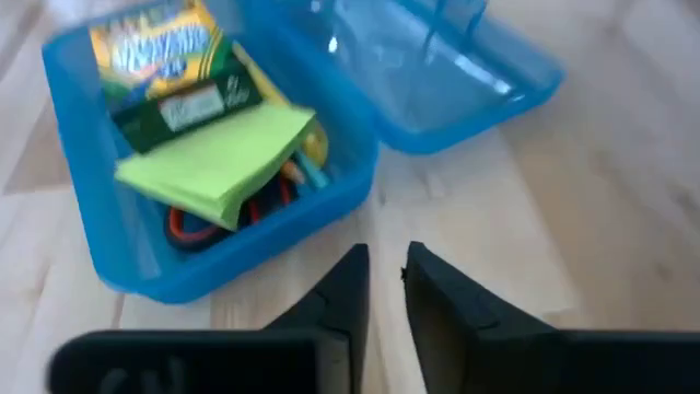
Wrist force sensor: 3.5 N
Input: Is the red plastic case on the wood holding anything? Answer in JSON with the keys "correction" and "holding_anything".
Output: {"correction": "the plastic case is blue, not red", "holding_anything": true}
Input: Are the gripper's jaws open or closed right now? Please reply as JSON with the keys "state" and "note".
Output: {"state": "open", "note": "only slightly, with a narrow gap between the two jaws"}
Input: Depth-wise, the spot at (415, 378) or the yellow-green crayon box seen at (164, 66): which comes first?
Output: spot at (415, 378)
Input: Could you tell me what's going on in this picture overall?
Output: A blue plastic case sits with its lid open on a light wooden surface, holding a Crayola box, some bright green paper and a few other supplies. The black jaws of a gripper reach in from the bottom edge. The picture is rather blurry.
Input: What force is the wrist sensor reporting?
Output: 3.5 N
